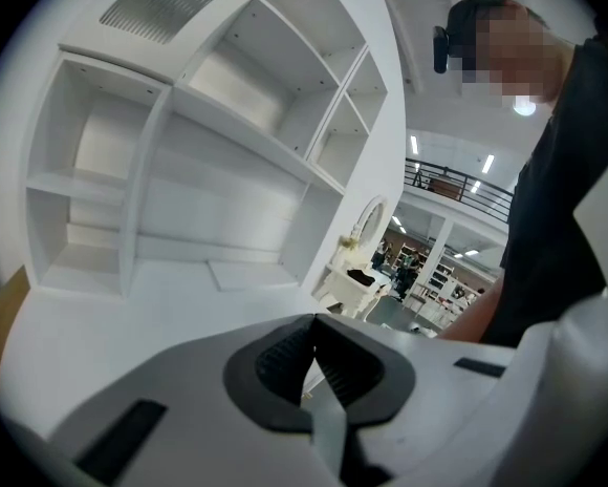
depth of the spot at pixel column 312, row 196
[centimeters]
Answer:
78.8 centimeters.
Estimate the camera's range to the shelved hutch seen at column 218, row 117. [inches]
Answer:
11.6 inches.
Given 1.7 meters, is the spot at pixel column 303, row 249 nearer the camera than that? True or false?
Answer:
True.
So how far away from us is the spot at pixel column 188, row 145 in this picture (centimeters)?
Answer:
39.8 centimeters.
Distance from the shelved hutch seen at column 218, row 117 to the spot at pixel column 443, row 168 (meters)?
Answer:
4.886 meters.
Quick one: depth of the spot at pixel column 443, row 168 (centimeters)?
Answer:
296.8 centimeters.
